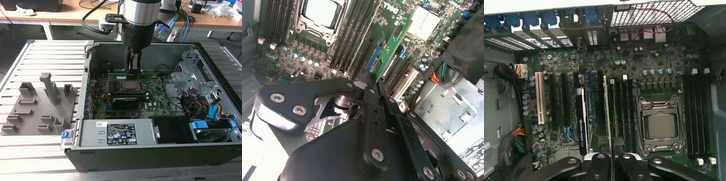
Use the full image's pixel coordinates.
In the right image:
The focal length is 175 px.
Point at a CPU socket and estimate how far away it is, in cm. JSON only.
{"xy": [661, 126], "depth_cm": 29.1}
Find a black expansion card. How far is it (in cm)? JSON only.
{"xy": [581, 122], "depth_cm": 22.7}
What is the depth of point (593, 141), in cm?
29.8
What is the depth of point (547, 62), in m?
0.298
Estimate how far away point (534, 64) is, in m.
0.298
